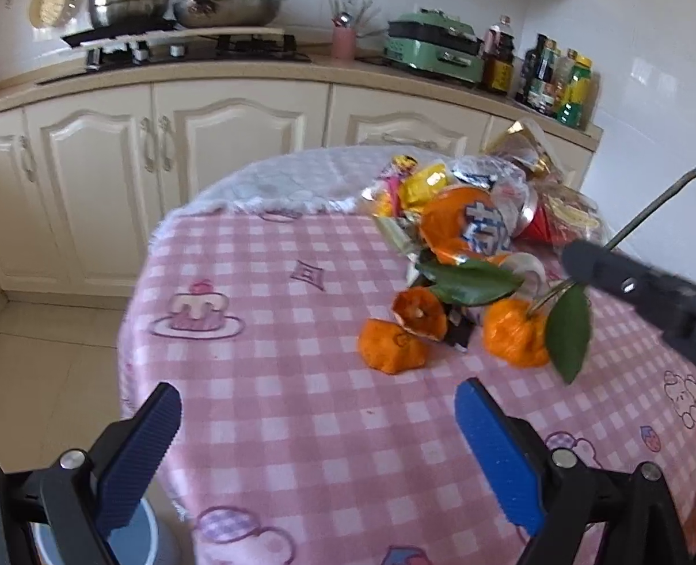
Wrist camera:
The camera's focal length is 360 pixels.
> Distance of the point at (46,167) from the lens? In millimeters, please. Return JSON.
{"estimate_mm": 654}
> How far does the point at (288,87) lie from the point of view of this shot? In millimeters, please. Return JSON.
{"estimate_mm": 676}
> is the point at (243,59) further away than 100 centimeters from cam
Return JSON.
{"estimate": false}
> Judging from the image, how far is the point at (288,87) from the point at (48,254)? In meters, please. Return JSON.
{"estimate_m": 0.896}
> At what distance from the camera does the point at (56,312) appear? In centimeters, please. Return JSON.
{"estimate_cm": 95.8}
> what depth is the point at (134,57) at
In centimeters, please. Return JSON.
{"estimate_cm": 64.2}
